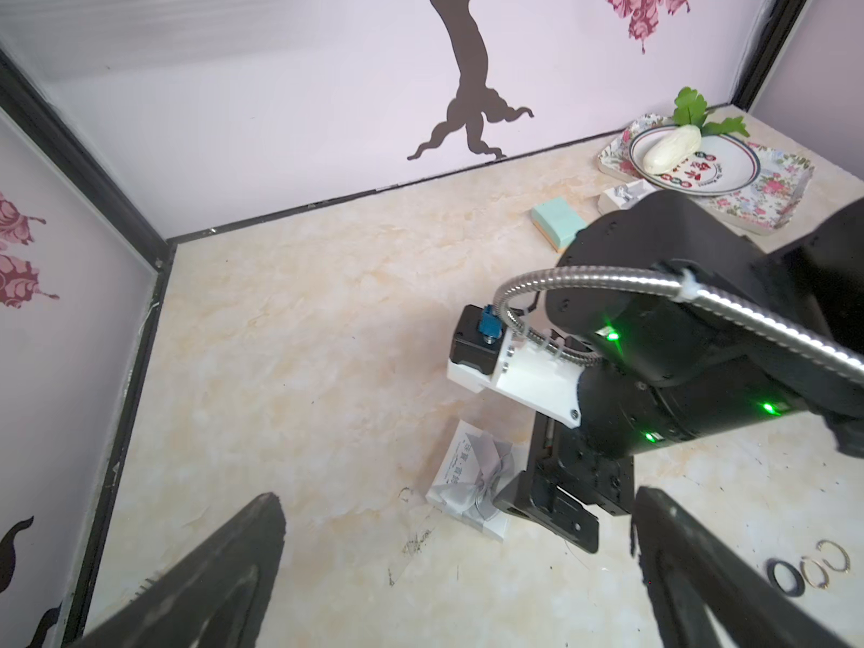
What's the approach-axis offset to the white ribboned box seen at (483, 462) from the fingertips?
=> around 17.3 centimeters
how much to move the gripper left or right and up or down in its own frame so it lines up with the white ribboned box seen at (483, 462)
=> 2.7 centimeters right; 17.7 centimeters down
